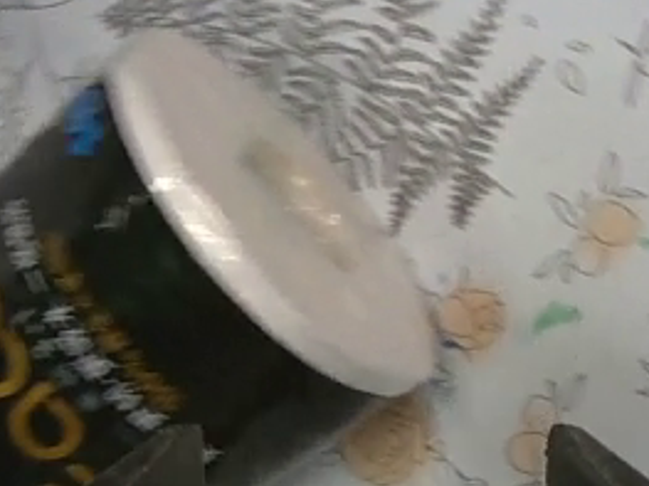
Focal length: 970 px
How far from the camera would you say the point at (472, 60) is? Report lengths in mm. 268 mm.
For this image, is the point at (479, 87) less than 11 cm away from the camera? No.
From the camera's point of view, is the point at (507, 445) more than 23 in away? No.
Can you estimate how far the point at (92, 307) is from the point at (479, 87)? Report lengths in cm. 12.7 cm.
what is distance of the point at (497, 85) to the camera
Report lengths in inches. 10.3 in.
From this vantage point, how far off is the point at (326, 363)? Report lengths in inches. 7.5 in.
